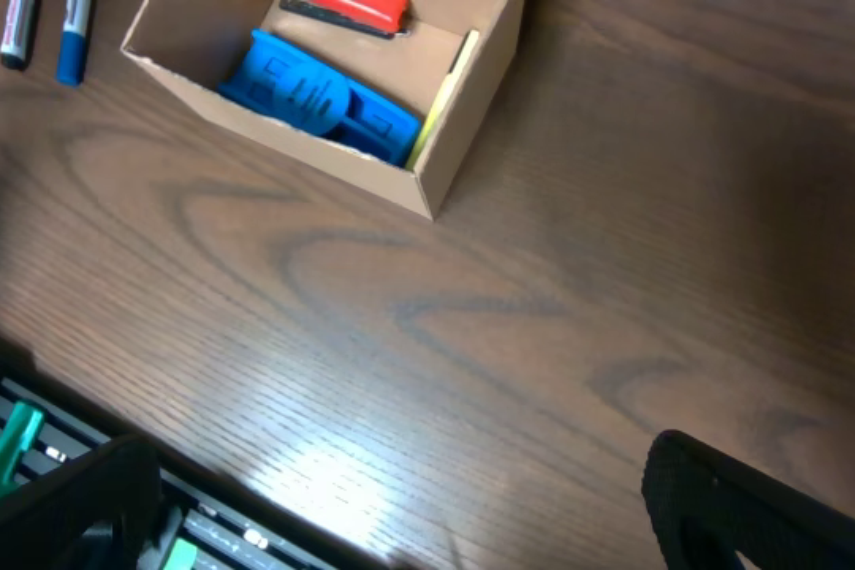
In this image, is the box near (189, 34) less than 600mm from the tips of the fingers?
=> yes
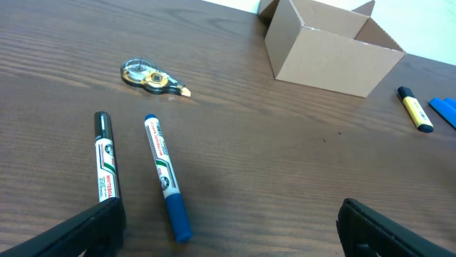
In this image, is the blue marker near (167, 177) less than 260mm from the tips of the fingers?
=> yes
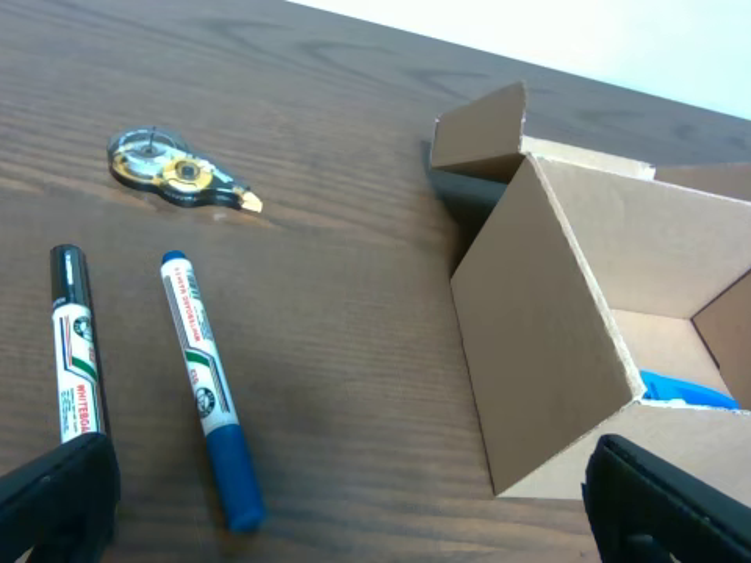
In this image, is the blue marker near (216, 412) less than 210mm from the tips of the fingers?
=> yes
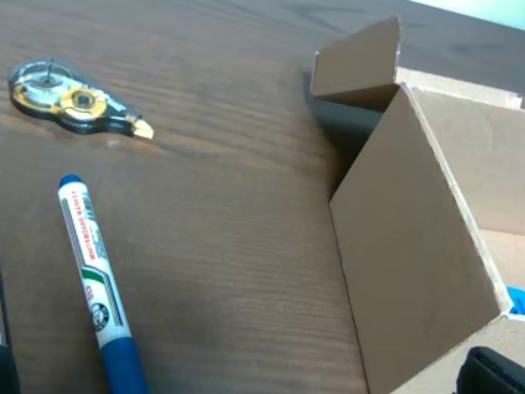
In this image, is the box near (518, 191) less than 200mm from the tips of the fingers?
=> no
